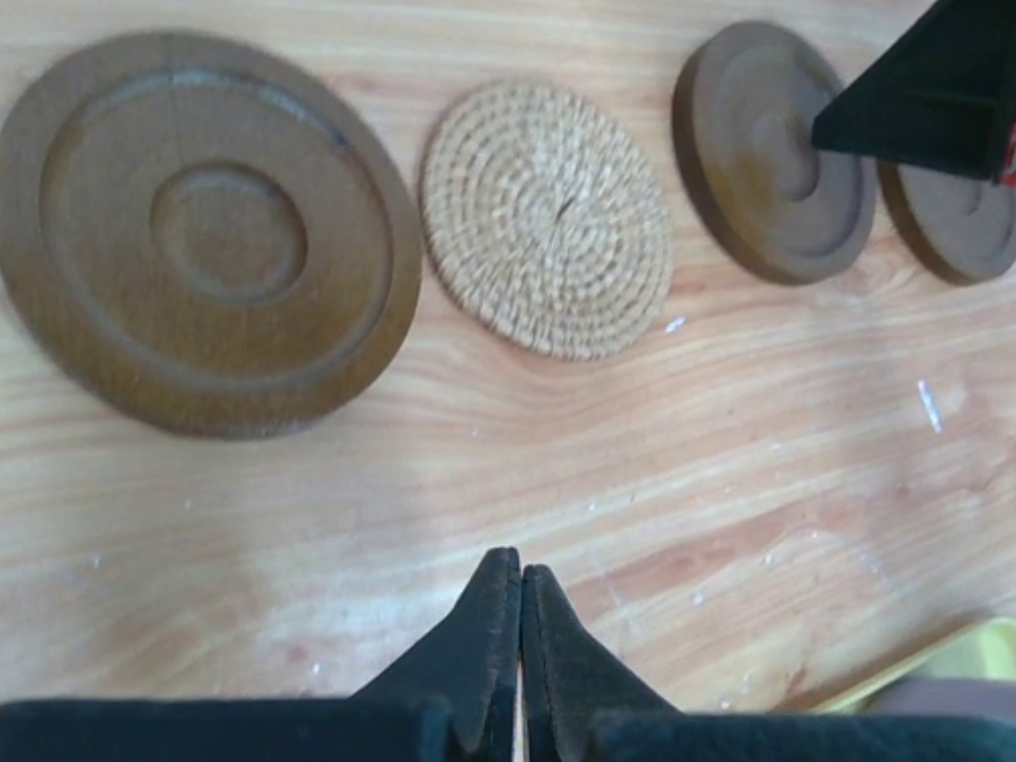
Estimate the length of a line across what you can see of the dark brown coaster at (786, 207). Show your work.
True size ≈ 10.6 cm
Edges: (723, 31), (819, 277)
Apparent size = sqrt((819 - 723)^2 + (277 - 31)^2) = 264 px
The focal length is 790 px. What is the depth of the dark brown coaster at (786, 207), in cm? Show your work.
Depth = focal length * true size / apparent size = 790 * 10.6 / 264 = 31.7 cm
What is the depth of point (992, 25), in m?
0.254
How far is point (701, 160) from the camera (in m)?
0.297
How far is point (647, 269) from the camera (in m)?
0.285
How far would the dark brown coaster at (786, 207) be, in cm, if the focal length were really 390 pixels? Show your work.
Depth = focal length * true size / apparent size = 390 * 10.6 / 264 = 15.7 cm
